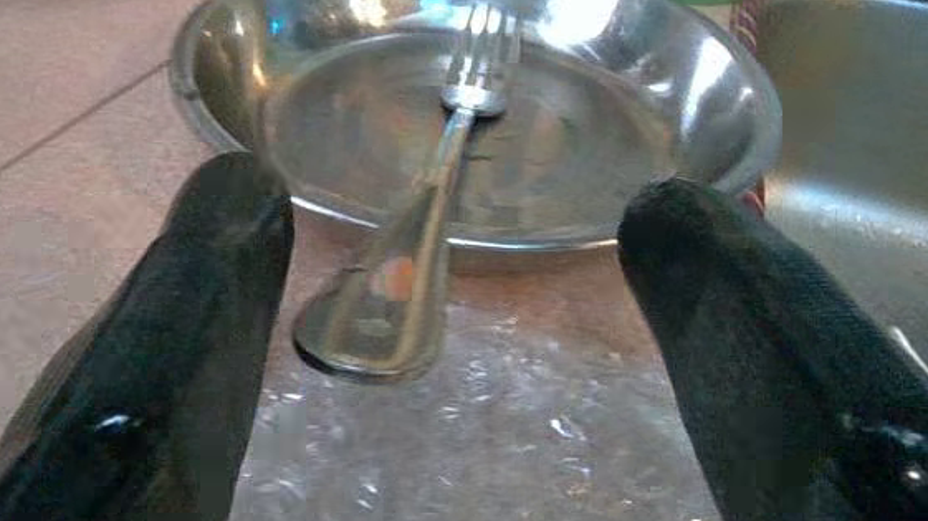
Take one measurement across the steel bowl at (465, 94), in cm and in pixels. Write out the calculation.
True span ≈ 15.4 cm
Opposite edges: (180, 33), (771, 160)
Apparent span = √((771 - 180)² + (160 - 33)²) = 604 px
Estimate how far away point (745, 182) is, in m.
0.150
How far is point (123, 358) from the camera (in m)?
0.060
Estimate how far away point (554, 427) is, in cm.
11.5
